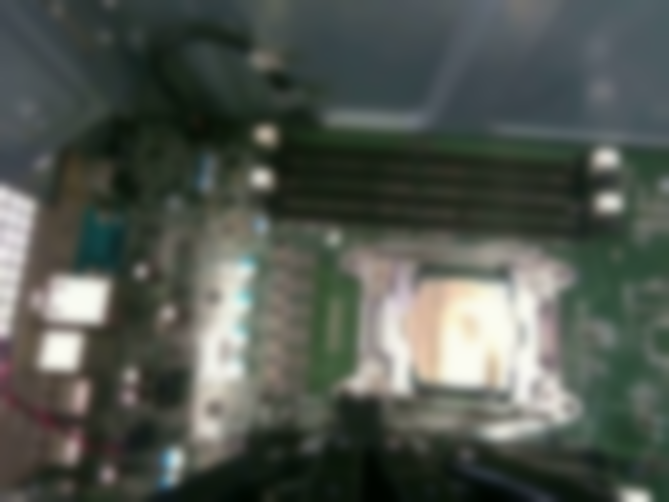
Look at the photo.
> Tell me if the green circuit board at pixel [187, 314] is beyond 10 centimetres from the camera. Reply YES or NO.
YES
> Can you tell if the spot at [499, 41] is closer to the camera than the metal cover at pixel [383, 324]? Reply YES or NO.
YES
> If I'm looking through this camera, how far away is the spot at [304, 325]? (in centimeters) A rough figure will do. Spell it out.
seventeen centimetres
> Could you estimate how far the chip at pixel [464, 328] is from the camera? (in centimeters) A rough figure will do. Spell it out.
seventeen centimetres
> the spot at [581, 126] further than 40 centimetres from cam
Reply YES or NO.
NO
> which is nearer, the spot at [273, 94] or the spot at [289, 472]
the spot at [289, 472]
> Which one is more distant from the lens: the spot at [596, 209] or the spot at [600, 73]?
the spot at [596, 209]
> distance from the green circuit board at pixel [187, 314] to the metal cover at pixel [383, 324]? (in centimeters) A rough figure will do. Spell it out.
eight centimetres
